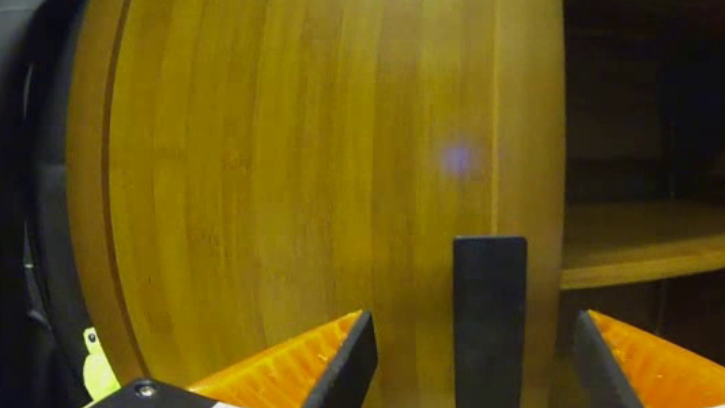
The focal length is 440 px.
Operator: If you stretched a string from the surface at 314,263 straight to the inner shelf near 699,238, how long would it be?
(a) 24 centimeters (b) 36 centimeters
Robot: a
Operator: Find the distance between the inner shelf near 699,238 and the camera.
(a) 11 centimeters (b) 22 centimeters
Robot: b
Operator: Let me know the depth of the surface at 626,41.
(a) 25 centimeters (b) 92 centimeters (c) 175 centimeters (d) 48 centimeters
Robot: d
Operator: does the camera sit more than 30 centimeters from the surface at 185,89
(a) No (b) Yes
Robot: a
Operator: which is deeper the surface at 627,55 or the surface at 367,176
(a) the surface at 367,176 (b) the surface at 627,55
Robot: b
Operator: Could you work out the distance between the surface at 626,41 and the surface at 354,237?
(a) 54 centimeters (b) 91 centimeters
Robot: a
